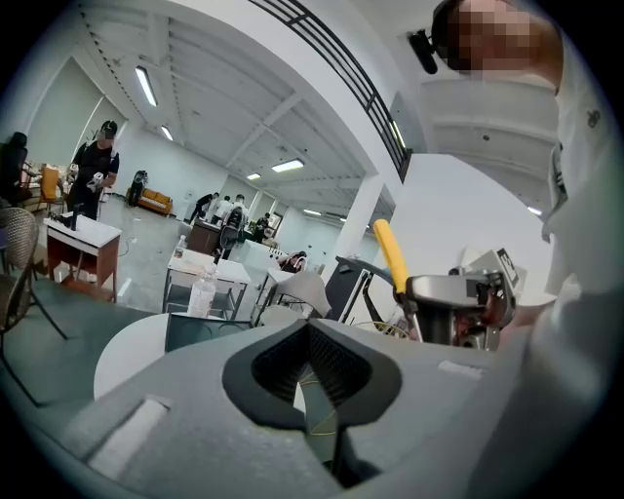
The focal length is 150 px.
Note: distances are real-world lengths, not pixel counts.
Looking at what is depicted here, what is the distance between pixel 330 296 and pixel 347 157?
7.355 feet

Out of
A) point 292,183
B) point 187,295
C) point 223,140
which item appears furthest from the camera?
point 292,183

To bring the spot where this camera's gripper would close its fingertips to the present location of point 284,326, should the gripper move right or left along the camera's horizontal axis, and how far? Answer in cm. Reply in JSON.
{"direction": "left", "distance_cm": 2.5}

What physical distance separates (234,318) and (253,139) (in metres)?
3.227

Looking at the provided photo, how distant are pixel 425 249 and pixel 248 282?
2.502 m

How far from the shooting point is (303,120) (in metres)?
1.745

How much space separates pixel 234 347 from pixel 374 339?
7.6 centimetres

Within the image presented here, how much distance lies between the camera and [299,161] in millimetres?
2537

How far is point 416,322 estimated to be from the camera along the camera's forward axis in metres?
0.112

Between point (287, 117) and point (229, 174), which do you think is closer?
point (287, 117)

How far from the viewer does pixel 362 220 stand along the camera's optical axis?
2011mm

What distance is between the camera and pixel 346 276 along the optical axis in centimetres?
135.1

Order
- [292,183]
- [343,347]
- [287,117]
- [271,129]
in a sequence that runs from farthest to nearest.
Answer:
1. [292,183]
2. [271,129]
3. [287,117]
4. [343,347]

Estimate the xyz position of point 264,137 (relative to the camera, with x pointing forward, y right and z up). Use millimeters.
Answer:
(2618, -935, 2314)

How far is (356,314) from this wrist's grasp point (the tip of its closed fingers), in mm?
1270

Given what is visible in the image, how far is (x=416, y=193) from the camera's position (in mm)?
2296

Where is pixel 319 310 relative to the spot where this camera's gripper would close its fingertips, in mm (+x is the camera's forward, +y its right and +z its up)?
(1039, 76, -468)

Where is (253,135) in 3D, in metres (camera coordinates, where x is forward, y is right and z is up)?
(2.392, -1.083, 2.198)

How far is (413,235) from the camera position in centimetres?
214.8

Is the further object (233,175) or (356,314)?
(233,175)

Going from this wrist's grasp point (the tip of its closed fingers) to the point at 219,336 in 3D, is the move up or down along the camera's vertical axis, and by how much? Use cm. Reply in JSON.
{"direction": "down", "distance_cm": 18.1}

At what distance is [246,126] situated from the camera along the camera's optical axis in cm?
232.6

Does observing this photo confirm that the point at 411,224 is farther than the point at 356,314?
Yes

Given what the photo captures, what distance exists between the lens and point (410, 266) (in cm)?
203.6

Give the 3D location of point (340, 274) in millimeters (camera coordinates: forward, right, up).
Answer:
(1409, 311, -268)

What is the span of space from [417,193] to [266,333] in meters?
3.186

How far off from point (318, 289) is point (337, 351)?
120.2cm
